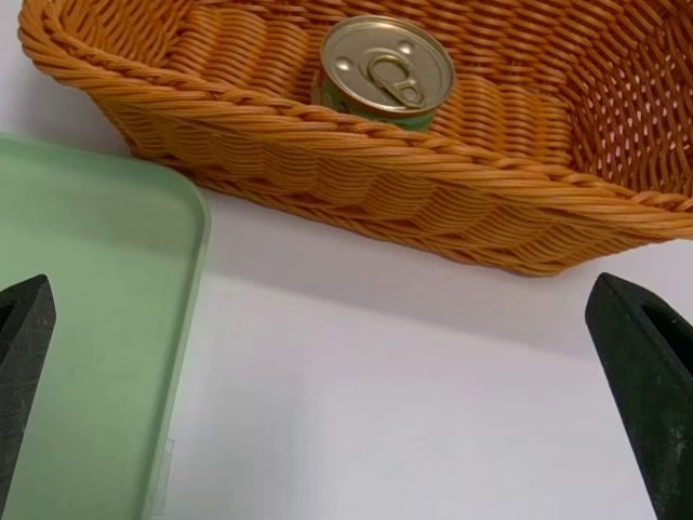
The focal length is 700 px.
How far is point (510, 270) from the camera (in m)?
0.340
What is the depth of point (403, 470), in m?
0.285
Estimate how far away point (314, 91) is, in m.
0.351
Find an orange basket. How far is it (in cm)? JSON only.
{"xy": [571, 197], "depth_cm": 25.5}
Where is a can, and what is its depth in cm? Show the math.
Position in the image: (384, 76)
Endpoints: (320, 52), (452, 87)
Apparent size = √((452 - 320)² + (87 - 52)²) = 137 px
True size ≈ 6.5 cm
Depth = focal length × true size / apparent size = 700 × 6.5 / 137 = 33.2 cm
